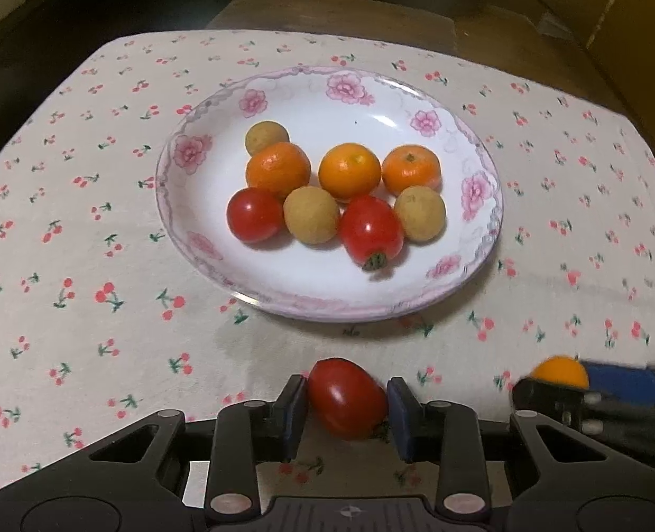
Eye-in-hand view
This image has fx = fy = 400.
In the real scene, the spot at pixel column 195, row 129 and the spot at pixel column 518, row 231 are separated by 20.8 centimeters, point to point.
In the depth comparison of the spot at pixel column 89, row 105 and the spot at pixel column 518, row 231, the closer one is the spot at pixel column 518, row 231.
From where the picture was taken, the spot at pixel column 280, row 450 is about 9.7 centimeters away.
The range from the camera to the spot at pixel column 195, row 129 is 21.5 centimeters.
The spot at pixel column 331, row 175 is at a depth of 19.9 centimeters.
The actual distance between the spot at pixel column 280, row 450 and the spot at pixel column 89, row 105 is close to 31.7 centimeters.
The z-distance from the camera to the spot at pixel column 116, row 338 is 17.7 centimeters.
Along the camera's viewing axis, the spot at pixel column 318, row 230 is 18.9 centimeters out.
